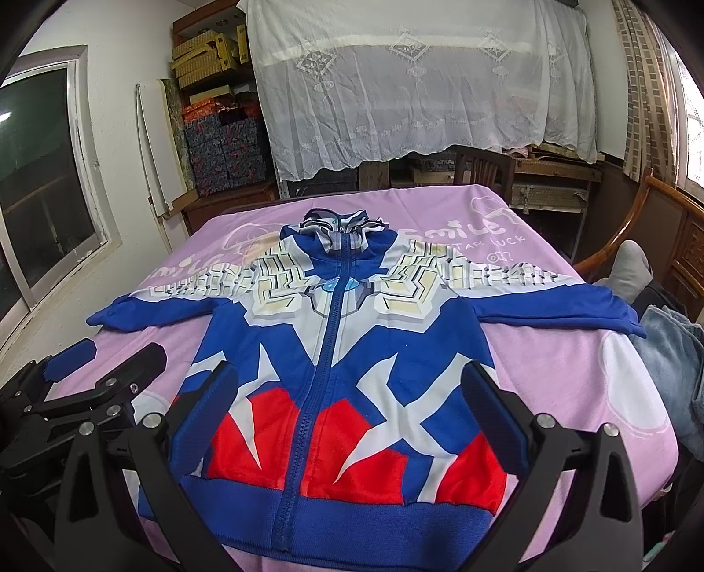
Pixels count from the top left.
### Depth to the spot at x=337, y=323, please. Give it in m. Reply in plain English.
About 0.318 m.

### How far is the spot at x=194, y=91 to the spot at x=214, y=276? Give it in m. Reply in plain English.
Looks like 1.602 m.

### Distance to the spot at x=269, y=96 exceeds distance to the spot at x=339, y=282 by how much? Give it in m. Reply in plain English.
Around 0.625 m deeper.

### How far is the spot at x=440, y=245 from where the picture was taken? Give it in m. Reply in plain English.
That's 0.419 m.

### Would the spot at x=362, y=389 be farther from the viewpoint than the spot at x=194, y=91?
No

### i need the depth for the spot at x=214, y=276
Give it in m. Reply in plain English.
It's roughly 0.436 m from the lens.

